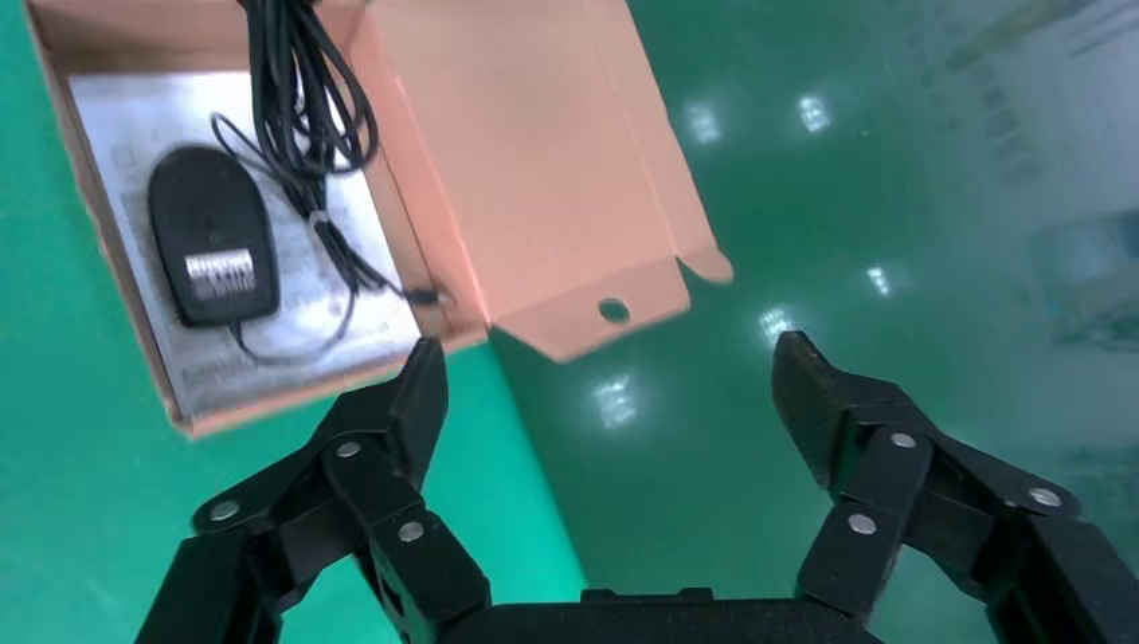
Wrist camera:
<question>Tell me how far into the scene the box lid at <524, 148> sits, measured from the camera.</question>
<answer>The box lid at <524, 148> appears at a camera distance of 42.3 centimeters.</answer>
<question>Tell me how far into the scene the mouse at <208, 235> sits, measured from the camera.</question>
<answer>The mouse at <208, 235> appears at a camera distance of 32.6 centimeters.</answer>
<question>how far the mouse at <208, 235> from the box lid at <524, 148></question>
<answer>As the crow flies, the mouse at <208, 235> to the box lid at <524, 148> is 21.0 centimeters.</answer>
